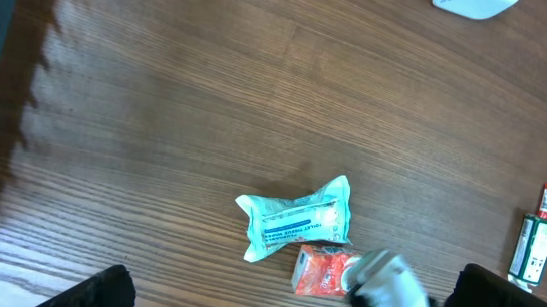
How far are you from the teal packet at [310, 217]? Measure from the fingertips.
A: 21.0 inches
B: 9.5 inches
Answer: B
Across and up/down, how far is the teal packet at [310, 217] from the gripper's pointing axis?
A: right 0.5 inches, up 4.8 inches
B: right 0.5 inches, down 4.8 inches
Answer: B
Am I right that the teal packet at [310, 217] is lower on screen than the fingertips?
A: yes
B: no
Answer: B
